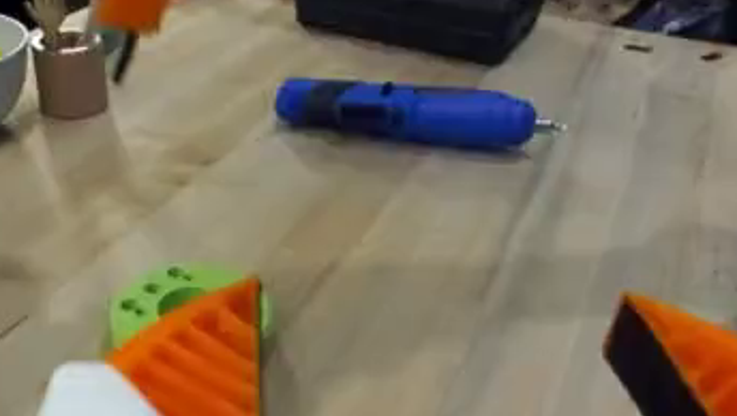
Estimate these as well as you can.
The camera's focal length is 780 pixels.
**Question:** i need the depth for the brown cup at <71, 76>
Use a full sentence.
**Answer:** Seen from the camera, the brown cup at <71, 76> lies at a depth of 62.2cm.

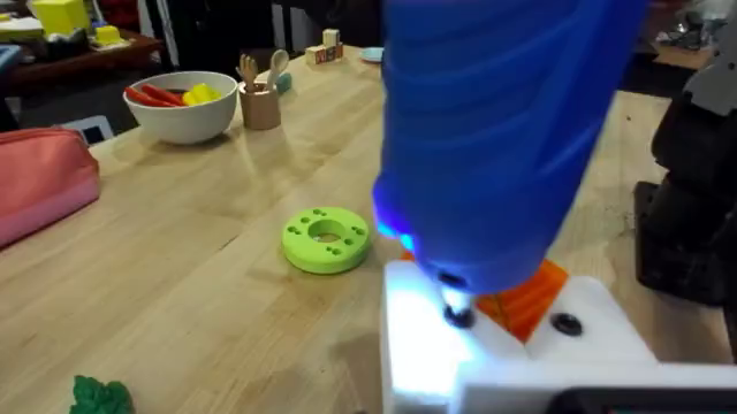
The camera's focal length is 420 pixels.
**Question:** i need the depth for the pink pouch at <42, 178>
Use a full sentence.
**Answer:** Seen from the camera, the pink pouch at <42, 178> lies at a depth of 44.2cm.

